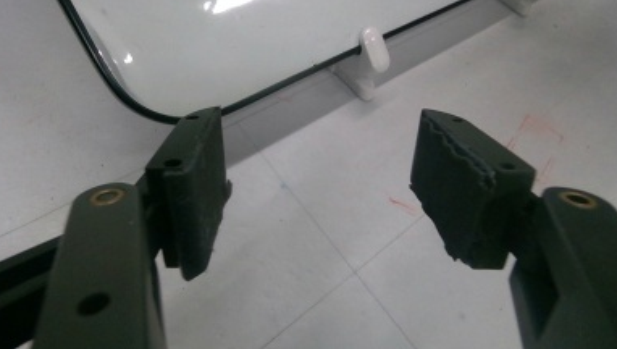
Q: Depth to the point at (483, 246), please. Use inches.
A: 3.4 inches.
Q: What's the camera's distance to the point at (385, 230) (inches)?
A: 6.4 inches.
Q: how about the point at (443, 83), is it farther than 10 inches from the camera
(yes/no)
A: No.
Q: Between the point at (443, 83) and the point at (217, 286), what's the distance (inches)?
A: 6.9 inches.
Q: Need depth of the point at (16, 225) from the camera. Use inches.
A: 5.3 inches.
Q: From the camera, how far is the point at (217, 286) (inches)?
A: 5.4 inches.
